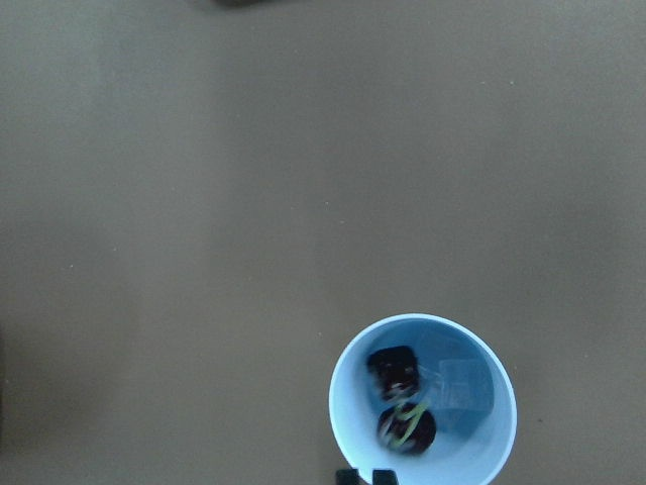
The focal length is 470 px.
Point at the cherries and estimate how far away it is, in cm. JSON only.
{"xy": [396, 380], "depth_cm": 24.4}
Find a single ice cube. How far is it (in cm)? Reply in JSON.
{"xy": [463, 390], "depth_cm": 24.0}
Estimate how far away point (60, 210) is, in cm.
36.5
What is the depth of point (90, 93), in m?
0.37
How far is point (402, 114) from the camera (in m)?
0.29
